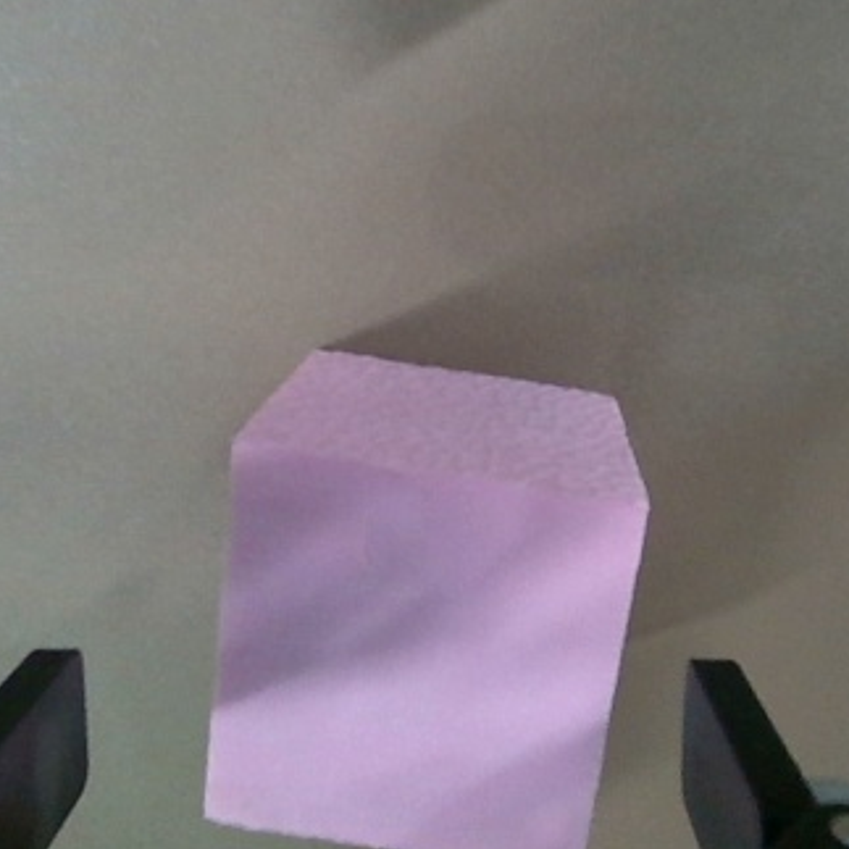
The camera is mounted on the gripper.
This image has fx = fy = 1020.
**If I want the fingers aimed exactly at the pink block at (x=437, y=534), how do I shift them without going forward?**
Right 0.3 inches, then up 1.4 inches

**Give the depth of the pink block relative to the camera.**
5.5 inches

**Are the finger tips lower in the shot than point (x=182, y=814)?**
No

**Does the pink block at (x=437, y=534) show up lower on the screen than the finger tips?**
No

